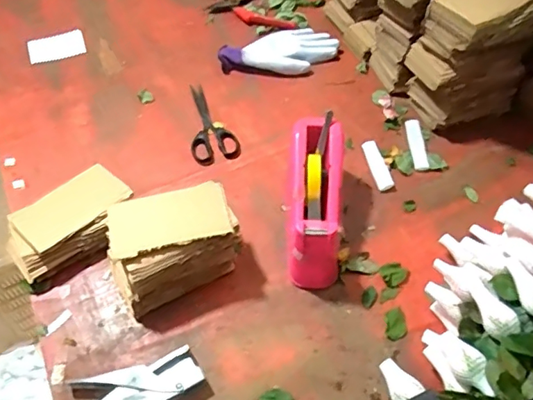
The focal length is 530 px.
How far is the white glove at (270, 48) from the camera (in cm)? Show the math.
Edge pixels: (218, 58), (339, 48)
True span across the line of sight ≈ 20.8 cm
Span in pixels = sqrt((339 - 218)^2 + (58 - 48)^2) = 121 px
Depth = focal length * true span / span in pixels = 530 * 20.8 / 121 = 91.1 cm
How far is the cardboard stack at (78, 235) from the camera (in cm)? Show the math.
Edge pixels: (14, 264), (125, 184)
True span across the line of sight ≈ 18.1 cm
Span in pixels = sqrt((125 - 14)^2 + (264 - 184)^2) = 137 px
Depth = focal length * true span / span in pixels = 530 * 18.1 / 137 = 70.0 cm
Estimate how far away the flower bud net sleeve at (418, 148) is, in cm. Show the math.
Edge pixels: (410, 119), (423, 170)
True span across the line of sight ≈ 8.1 cm
Span in pixels = sqrt((423 - 410)^2 + (170 - 119)^2) = 53 px
Depth = focal length * true span / span in pixels = 530 * 8.1 / 53 = 81.0 cm
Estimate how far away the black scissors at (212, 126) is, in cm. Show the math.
Edge pixels: (200, 85), (201, 165)
True span across the line of sight ≈ 12.6 cm
Span in pixels = sqrt((201 - 200)^2 + (165 - 85)^2) = 80 px
Depth = focal length * true span / span in pixels = 530 * 12.6 / 80 = 83.5 cm
